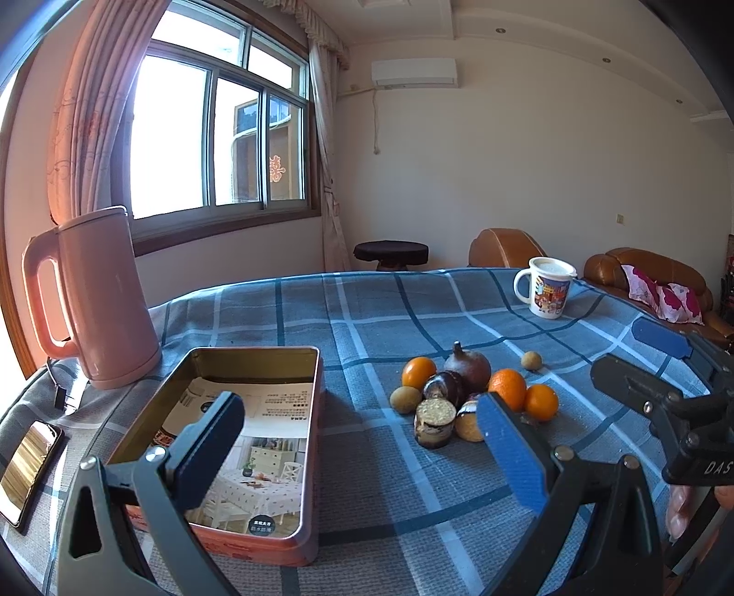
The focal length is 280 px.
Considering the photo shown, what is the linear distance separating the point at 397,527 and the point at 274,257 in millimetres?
1854

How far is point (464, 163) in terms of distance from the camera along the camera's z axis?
209.2cm

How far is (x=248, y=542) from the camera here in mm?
95

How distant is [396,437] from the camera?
0.223 metres

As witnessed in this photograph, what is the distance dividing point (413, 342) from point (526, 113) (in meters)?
2.679

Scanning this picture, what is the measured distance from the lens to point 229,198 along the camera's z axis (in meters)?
1.456

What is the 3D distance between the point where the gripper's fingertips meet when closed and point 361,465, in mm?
106

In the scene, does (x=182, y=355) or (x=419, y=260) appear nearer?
(x=182, y=355)

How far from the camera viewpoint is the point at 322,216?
2.377 m

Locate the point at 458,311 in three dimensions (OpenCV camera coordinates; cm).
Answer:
(17.4, -0.5, 47.0)

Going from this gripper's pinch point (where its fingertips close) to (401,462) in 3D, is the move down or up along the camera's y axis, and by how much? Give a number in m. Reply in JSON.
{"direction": "down", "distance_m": 0.081}

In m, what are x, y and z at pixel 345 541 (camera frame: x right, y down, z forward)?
(-0.009, 0.143, 0.134)

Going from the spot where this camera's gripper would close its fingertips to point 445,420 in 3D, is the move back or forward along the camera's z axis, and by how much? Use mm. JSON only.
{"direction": "forward", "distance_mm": 74}

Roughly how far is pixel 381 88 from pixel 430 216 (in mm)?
1362

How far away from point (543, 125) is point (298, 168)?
2.253m

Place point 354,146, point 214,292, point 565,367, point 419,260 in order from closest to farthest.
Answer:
point 565,367 → point 214,292 → point 419,260 → point 354,146

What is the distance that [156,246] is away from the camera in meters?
0.936

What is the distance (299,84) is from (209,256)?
6.100 feet

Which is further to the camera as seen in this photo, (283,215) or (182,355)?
(283,215)

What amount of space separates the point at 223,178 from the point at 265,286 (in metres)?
1.339

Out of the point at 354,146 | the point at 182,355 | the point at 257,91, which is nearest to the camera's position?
the point at 182,355

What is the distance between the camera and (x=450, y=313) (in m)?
0.464

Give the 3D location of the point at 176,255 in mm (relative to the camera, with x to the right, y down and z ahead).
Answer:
(-823, -265, 1053)

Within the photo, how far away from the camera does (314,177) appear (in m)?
2.201

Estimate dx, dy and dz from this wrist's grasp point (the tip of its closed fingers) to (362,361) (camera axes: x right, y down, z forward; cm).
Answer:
(0.4, 2.2, 20.0)

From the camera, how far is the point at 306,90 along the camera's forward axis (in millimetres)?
1842

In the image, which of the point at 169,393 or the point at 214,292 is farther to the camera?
the point at 214,292
